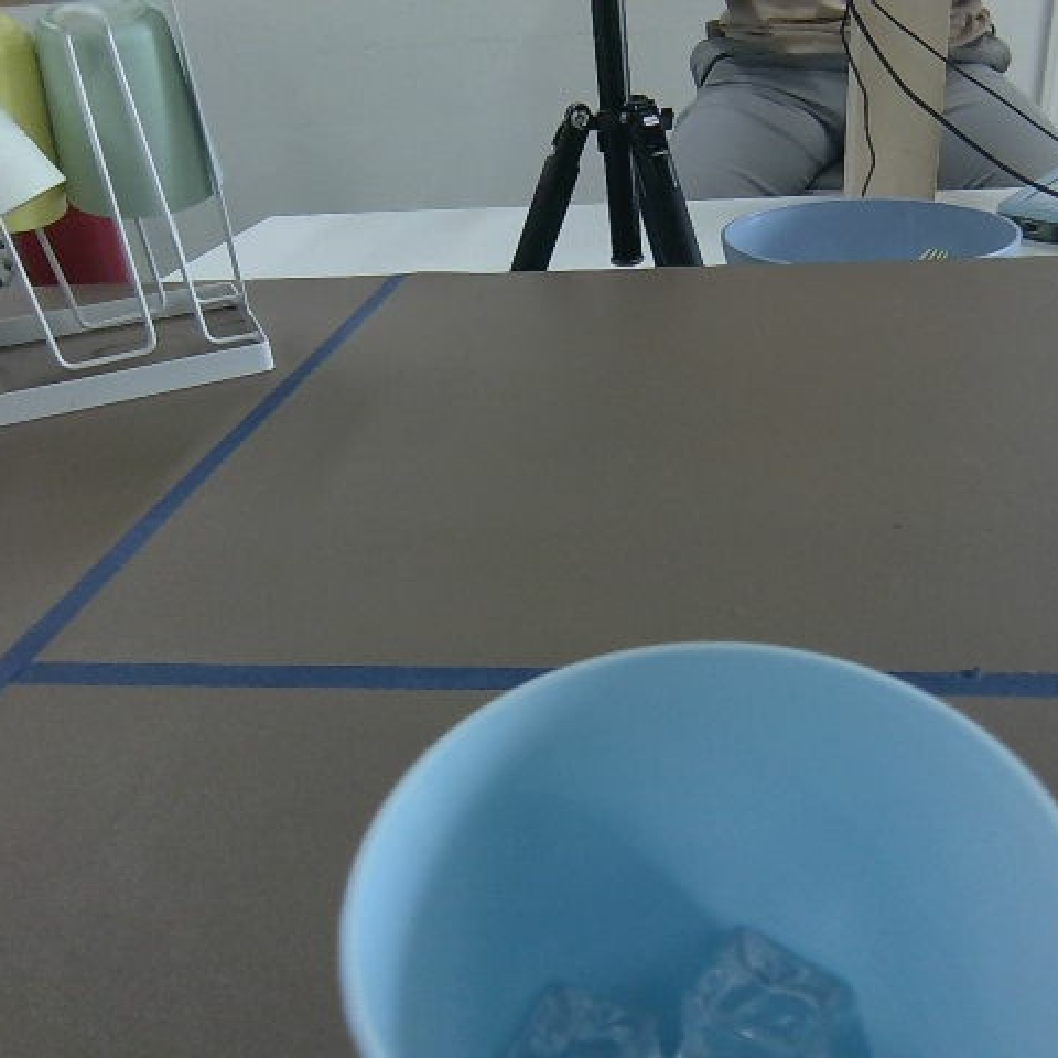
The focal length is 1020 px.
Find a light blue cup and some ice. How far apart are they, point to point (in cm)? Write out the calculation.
Light blue cup: pixel (655, 799), depth ≈ 14.7 cm
Ice: pixel (576, 1023), depth ≈ 14.8 cm
Offset across the image ≈ 3.5 cm
Depth offset = 14.8 − 14.7 = 0.1 cm
Straight-line distance = √(offset across the image² + depth offset²) = √(3.5² + 0.1²) = 3.5 cm
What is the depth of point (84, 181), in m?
0.475
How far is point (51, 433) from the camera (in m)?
0.444
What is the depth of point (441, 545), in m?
0.341
